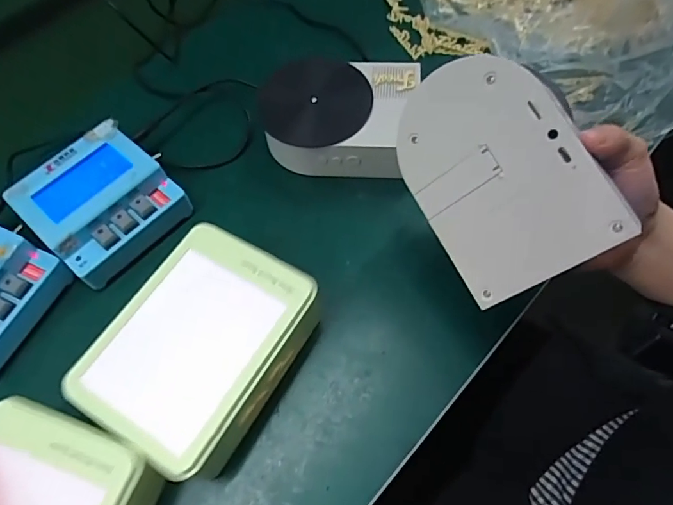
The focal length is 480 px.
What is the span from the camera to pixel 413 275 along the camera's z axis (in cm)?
37.9

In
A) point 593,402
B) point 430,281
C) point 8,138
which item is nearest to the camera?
point 430,281

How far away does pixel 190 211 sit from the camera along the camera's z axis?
1.332 feet

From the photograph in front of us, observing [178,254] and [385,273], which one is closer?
[178,254]

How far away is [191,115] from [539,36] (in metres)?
0.348

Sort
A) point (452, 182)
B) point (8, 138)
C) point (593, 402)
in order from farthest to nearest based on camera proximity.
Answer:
point (8, 138), point (593, 402), point (452, 182)

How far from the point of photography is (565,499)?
1.236 feet

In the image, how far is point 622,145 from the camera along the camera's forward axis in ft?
0.872

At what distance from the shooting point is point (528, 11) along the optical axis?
48.9 cm

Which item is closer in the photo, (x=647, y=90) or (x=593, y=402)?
(x=647, y=90)

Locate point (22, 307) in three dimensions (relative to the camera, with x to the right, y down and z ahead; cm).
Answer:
(-22.9, 4.0, 35.1)

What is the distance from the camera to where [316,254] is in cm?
39.1

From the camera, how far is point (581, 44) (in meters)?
0.461

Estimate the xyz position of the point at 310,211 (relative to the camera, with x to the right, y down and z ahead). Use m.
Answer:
(-0.022, -0.035, 0.409)

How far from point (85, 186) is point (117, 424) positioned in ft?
0.631

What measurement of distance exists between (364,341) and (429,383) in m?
0.055

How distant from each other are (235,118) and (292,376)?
0.830 ft

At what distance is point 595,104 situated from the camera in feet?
1.403

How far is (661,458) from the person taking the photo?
0.371 m

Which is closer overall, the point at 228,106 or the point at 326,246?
the point at 326,246

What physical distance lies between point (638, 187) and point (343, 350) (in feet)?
0.707

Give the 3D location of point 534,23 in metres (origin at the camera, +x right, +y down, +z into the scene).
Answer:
(0.199, -0.230, 0.483)

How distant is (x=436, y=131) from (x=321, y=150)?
121 millimetres
